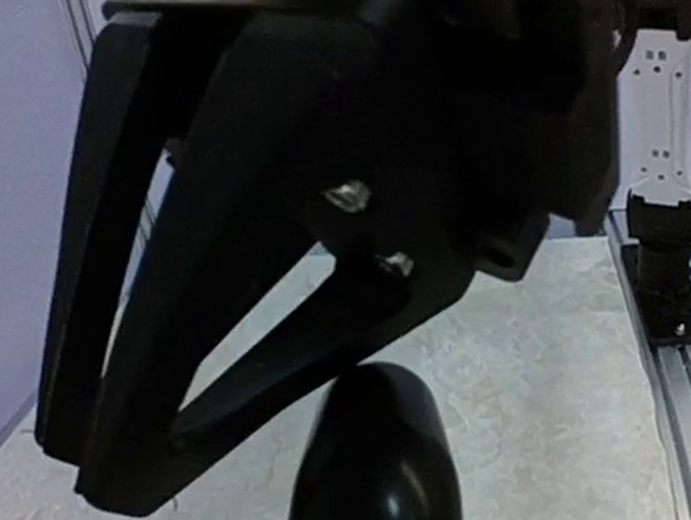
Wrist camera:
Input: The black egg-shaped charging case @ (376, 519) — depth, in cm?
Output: 6.7 centimetres, roughly.
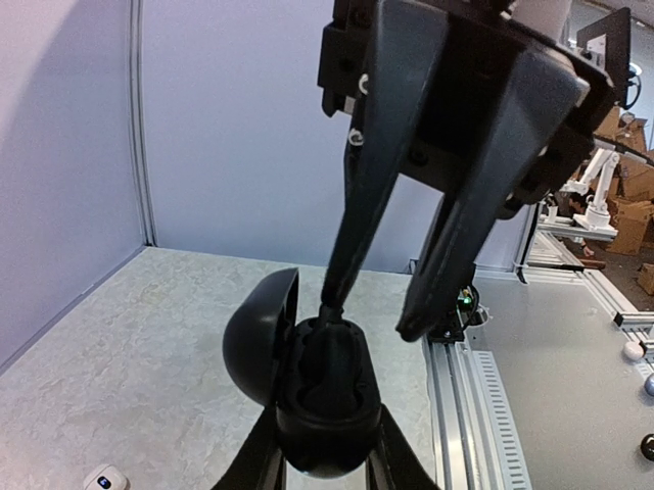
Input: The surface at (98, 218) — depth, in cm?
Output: 71.6 centimetres, roughly.
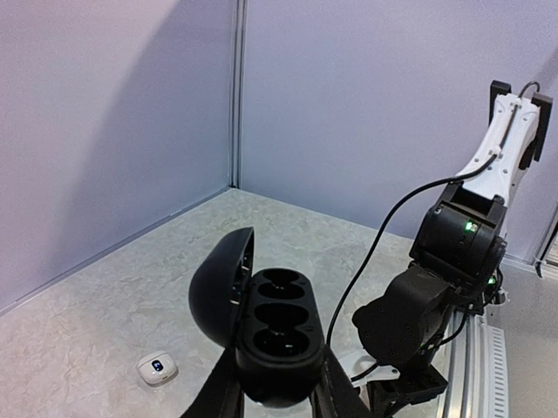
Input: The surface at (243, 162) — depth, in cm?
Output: 102.1 centimetres, roughly.
